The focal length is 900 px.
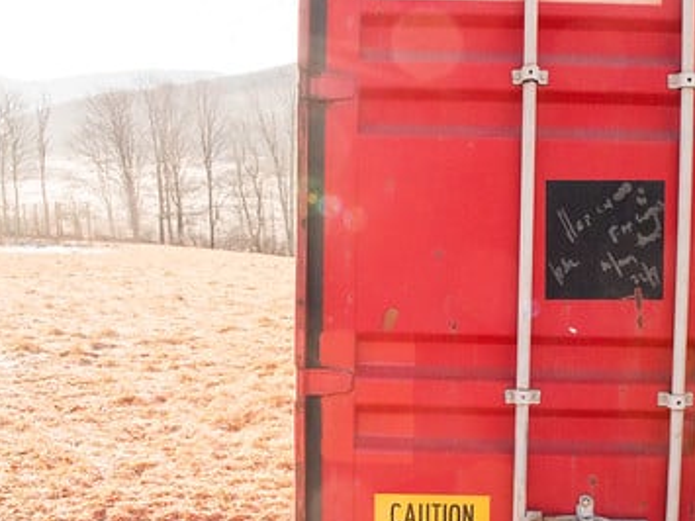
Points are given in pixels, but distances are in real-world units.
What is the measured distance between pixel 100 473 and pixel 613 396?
5.89m

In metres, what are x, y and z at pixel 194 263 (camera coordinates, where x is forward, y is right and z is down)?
(32.54, -5.31, 0.10)

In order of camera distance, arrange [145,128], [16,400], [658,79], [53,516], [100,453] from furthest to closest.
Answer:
[145,128], [16,400], [100,453], [53,516], [658,79]

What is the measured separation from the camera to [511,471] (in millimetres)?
3036

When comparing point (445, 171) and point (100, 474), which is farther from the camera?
point (100, 474)

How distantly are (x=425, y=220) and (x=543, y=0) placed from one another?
82 cm

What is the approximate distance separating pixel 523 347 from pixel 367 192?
734mm

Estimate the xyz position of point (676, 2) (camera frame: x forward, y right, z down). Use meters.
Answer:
(2.91, 1.09, -0.86)

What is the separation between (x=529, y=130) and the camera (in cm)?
290

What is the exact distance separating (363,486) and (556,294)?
3.07 ft

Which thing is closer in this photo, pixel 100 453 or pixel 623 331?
pixel 623 331

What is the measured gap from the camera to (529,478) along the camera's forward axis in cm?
303

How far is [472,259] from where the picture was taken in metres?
3.00

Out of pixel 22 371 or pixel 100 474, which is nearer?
pixel 100 474

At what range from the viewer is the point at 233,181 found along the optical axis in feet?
262

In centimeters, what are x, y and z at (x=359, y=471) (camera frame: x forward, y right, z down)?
(312, 4, 72)

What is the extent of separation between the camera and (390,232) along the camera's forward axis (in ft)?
9.99

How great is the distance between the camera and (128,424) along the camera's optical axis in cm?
982

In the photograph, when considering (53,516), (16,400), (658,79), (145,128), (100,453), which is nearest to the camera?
(658,79)

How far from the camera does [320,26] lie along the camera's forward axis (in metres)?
3.04

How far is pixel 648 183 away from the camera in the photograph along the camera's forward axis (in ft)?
9.60

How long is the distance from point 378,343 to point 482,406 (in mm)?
411

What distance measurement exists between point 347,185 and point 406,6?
623mm
